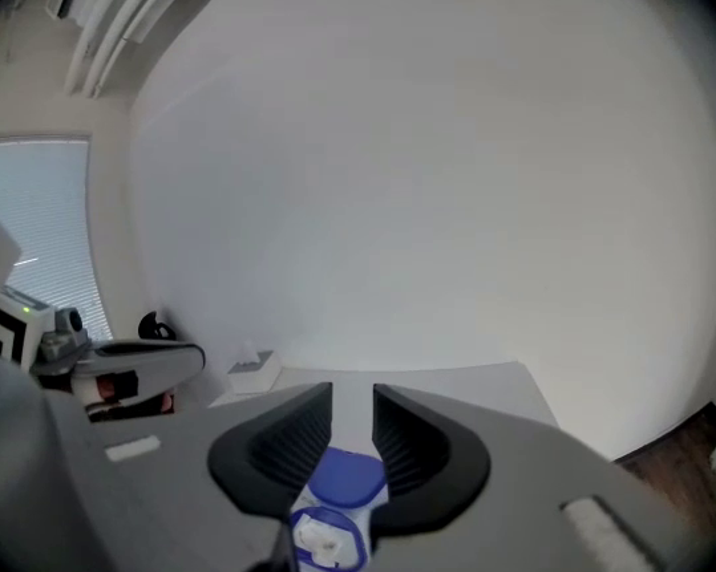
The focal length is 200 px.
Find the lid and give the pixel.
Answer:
[348,478]

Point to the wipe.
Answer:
[322,535]

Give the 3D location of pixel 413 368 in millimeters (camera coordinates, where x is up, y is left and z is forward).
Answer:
(-200, -136, 459)

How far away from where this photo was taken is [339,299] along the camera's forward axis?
1.537ft

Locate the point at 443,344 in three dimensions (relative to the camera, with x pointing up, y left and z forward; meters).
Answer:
(-0.130, -0.190, 0.420)

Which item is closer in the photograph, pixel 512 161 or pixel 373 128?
pixel 512 161

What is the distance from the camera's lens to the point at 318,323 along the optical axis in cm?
50.7

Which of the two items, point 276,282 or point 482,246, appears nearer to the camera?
point 482,246

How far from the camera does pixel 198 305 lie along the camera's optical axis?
65.4cm

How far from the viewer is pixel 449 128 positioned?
30.2 cm

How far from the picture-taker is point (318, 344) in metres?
0.527

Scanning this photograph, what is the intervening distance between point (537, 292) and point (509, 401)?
218 mm

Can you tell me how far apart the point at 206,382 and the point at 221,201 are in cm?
85.0

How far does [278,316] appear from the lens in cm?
54.3

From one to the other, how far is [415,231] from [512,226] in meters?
0.187

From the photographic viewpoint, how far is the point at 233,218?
507 millimetres

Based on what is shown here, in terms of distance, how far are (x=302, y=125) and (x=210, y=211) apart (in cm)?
39.6

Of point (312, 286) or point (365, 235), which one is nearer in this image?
point (365, 235)

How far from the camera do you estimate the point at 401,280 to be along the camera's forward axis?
16.18 inches
